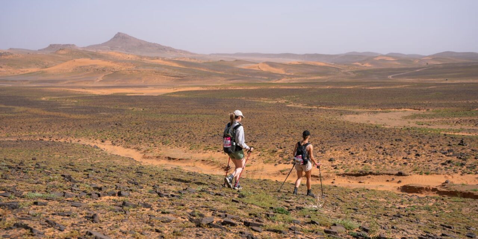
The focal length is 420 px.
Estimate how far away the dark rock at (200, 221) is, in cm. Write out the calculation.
Endpoints: (189, 220), (214, 219)
Physical span ≈ 40.2 cm
Span in the image = √((214 - 189)² + (220 - 219)²) = 25 px
Distance from the camera = focal length × physical span / span in the image = 420 × 40.2 / 25 = 675.4 cm
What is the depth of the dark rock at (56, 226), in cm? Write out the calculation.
Endpoints: (45, 220), (64, 229)
Physical span ≈ 30.3 cm
Span in the image = √((64 - 45)² + (229 - 220)²) = 21 px
Distance from the camera = focal length × physical span / span in the image = 420 × 30.3 / 21 = 606.0 cm
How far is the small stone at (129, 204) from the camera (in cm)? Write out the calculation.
Endpoints: (121, 203), (137, 205)
Physical span ≈ 27.4 cm
Span in the image = √((137 - 121)² + (205 - 203)²) = 16 px
Distance from the camera = focal length × physical span / span in the image = 420 × 27.4 / 16 = 719.2 cm
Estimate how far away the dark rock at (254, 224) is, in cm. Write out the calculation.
Endpoints: (243, 223), (263, 224)
Physical span ≈ 32.8 cm
Span in the image = √((263 - 243)² + (224 - 223)²) = 20 px
Distance from the camera = focal length × physical span / span in the image = 420 × 32.8 / 20 = 688.8 cm
